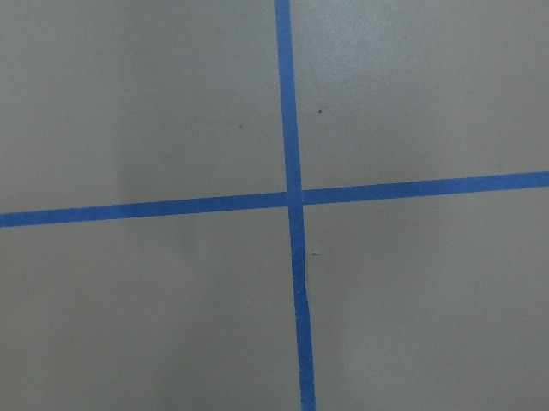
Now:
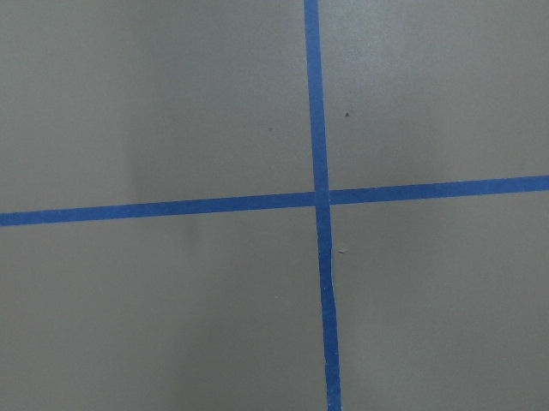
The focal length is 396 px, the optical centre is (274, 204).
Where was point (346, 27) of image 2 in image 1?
[319, 19]
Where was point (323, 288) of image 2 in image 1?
[297, 291]
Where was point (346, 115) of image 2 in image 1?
[319, 111]
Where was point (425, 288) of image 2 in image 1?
[402, 290]
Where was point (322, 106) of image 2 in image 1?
[294, 102]
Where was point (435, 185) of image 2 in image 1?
[411, 184]
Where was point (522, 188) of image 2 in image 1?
[501, 186]
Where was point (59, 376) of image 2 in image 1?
[24, 385]
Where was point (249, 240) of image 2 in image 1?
[219, 242]
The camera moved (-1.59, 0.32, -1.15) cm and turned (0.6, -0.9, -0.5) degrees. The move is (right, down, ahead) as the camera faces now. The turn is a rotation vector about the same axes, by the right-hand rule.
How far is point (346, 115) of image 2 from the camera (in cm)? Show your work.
Same point in image 1: (319, 111)
Lens distortion: small
With the camera's turn undone = (319, 111) rotated by (-0.6, 0.9, 0.5) degrees = (326, 116)
Parallax in x = 326 - 346 = -20 px
Pixels from centre = 326 - 274 = 52 px
Depth = (focal length * move right - pixels from centre * move ahead) / parallax = (396 * (-1.59) - 52 * (-1.15)) / (-20) = (-629.64 - (-59.8)) / (-20) = -569.84 / (-20) = 28.5 cm
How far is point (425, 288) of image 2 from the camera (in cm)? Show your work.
Same point in image 1: (402, 290)
Lens distortion: small
With the camera's turn undone = (402, 290) rotated by (-0.6, 0.9, 0.5) degrees = (408, 296)
Parallax in x = 408 - 425 = -17 px
Pixels from centre = 408 - 274 = 134 px
Depth = (focal length * move right - pixels from centre * move ahead) / parallax = (396 * (-1.59) - 134 * (-1.15)) / (-17) = (-629.64 - (-154.1)) / (-17) = -475.54 / (-17) = 28.0 cm
